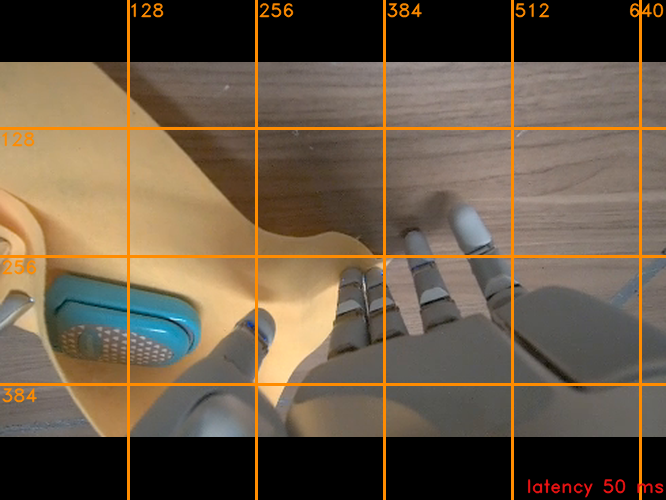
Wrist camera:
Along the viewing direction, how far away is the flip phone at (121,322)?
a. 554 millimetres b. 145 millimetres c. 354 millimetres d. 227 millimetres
b

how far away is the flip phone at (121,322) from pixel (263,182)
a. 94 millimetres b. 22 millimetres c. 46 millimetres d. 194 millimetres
a

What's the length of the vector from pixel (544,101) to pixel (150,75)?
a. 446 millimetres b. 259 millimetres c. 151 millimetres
c

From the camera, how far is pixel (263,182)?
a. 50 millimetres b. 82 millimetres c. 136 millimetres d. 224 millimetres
c

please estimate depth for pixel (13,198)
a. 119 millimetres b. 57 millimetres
a

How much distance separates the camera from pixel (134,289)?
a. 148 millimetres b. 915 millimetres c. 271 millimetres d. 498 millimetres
a

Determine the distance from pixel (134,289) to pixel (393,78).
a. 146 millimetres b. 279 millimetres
a

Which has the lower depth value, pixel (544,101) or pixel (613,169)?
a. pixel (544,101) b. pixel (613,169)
a

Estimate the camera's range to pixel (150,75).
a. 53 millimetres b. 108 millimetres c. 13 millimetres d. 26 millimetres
b

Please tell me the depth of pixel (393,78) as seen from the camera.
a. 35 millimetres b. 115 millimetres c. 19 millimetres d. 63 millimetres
b

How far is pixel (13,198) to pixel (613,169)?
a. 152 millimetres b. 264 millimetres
b

